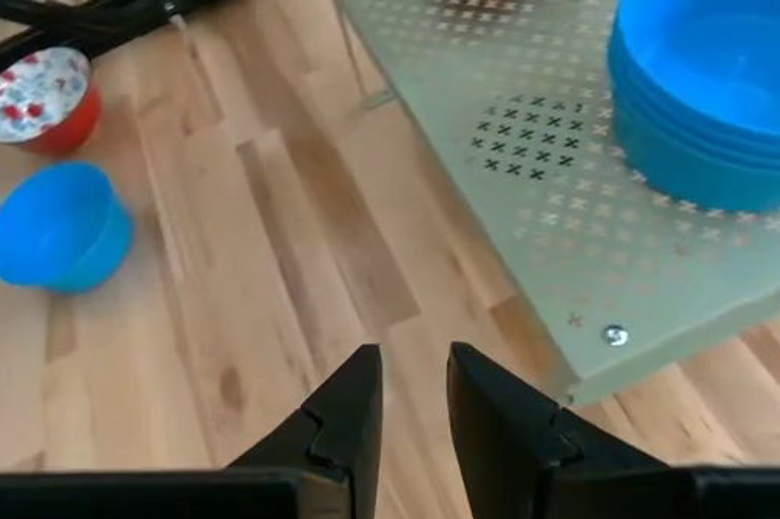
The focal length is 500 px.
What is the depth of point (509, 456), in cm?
7.0
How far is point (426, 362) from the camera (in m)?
0.36
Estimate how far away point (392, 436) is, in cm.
34.1
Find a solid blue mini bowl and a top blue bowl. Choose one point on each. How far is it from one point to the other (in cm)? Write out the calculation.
Solid blue mini bowl: at (59, 239), depth ≈ 46.9 cm
Top blue bowl: at (743, 60), depth ≈ 22.2 cm
Offset in the image plane ≈ 46.6 cm
Depth offset = 46.9 - 22.2 = 24.7 cm
Straight-line distance = √(offset in the image plane² + depth offset²) = √(46.6² + 24.7²) = 52.7 cm
